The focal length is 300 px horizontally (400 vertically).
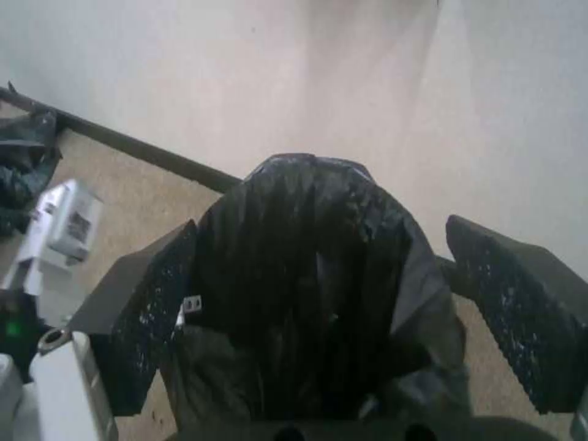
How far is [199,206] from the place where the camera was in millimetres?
773

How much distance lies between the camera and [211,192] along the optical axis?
0.801 metres

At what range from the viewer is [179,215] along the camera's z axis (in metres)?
0.760

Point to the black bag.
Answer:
(306, 257)
